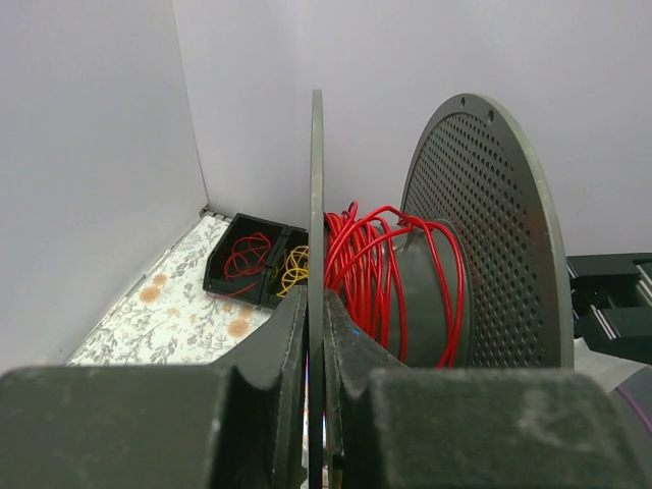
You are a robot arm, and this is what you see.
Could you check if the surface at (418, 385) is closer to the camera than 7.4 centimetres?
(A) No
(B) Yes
(B)
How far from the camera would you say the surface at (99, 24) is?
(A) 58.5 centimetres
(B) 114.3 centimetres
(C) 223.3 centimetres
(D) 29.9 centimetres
(A)
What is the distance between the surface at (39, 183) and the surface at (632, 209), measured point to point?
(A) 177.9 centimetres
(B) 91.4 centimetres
(B)
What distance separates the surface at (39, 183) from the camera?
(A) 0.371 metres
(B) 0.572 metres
(B)
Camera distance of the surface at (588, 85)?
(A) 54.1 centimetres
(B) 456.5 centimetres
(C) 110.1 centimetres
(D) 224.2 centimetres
(A)
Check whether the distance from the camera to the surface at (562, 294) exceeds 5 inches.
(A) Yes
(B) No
(B)
